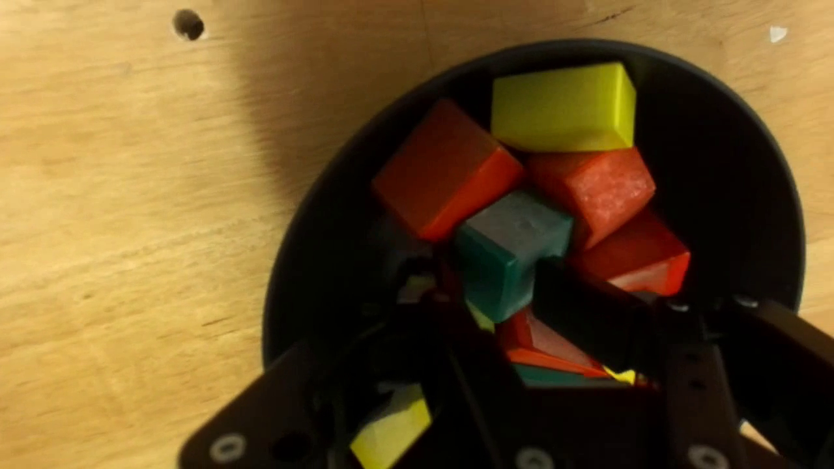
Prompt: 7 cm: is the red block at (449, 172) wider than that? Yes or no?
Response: No.

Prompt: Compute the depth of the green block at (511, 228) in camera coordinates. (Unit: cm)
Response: Close to 14.7 cm.

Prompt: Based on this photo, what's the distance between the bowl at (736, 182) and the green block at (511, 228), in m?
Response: That's roughly 0.074 m.

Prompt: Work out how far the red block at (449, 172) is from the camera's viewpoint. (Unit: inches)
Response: About 5.7 in.

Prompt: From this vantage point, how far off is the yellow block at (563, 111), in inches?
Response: About 5.2 in.

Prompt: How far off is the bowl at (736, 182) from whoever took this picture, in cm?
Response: Looks like 15.2 cm.

